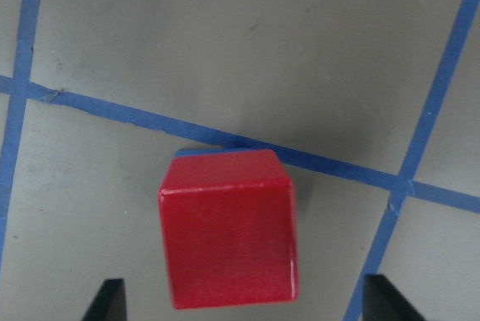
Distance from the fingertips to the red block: 4.1 centimetres.
